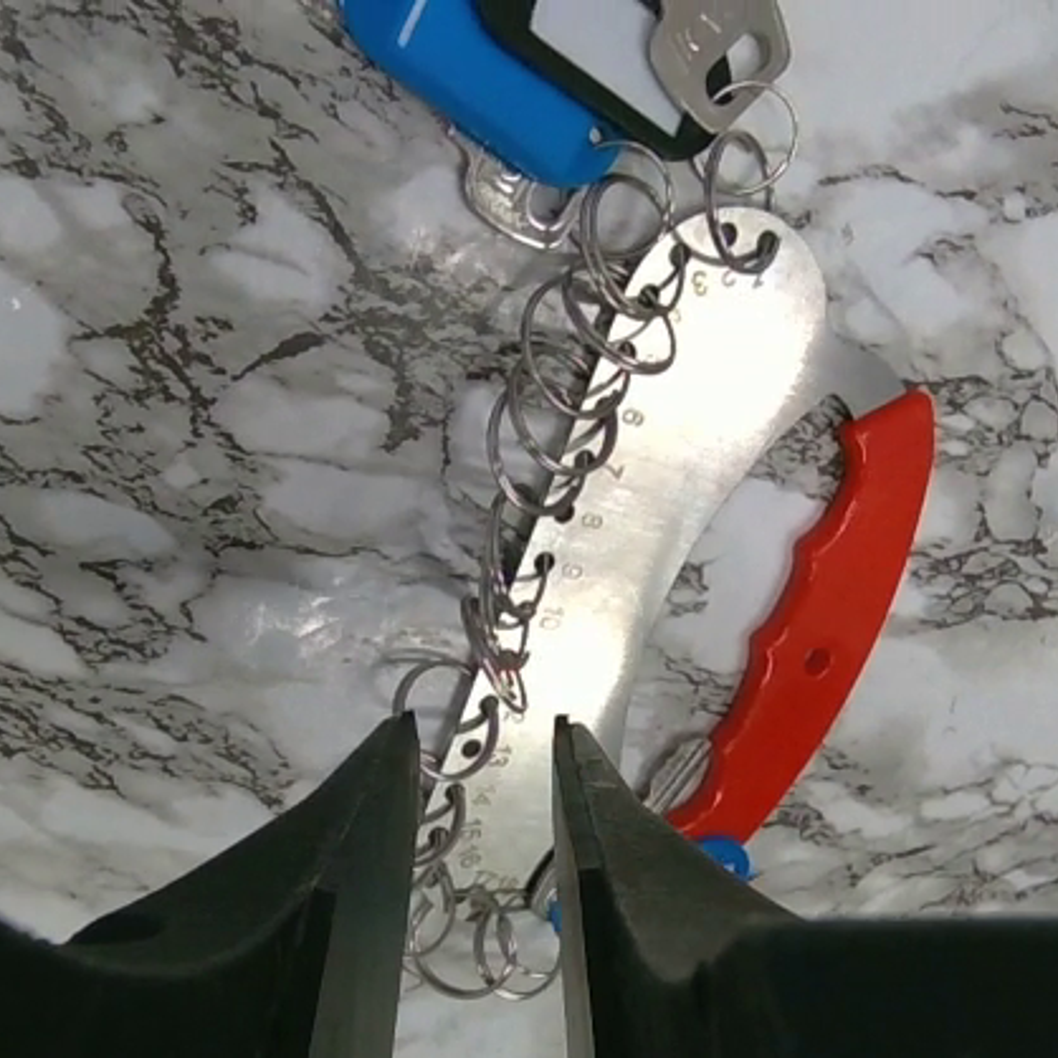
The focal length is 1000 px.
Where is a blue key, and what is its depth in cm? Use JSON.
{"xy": [434, 49], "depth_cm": 14.2}
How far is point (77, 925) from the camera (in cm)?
18.3
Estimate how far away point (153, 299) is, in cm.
14.6
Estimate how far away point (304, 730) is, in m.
0.184
